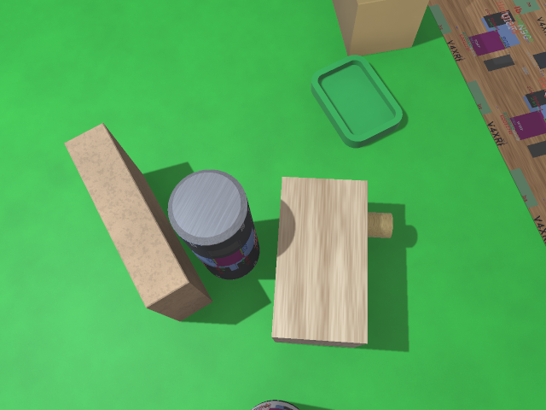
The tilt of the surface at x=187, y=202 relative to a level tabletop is 0 degrees.
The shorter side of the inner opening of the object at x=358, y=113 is 0.051 metres.
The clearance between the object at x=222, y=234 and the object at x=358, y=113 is 0.128 metres.
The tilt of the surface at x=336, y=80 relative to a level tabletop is 0 degrees.
